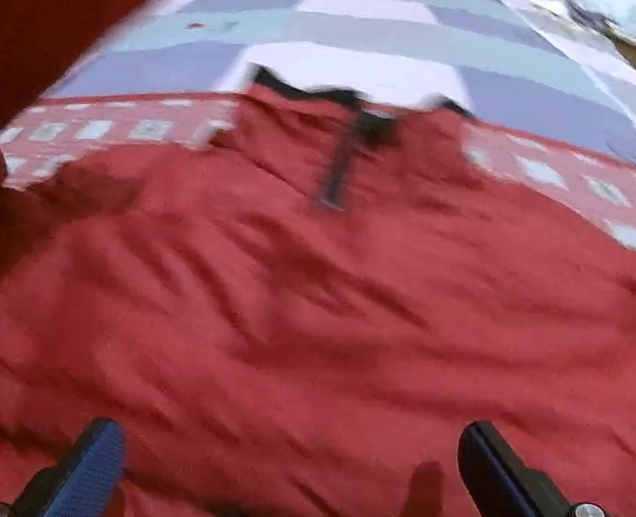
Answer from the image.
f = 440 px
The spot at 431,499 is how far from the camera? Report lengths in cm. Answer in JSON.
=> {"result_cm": 14}
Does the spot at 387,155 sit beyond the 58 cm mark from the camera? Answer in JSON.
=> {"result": false}
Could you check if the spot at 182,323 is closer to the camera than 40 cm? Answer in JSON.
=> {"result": true}
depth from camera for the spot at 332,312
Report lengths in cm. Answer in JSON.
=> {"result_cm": 21}
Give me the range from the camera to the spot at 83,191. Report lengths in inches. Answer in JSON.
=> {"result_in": 11}
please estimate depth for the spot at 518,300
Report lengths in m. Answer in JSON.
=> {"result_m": 0.21}
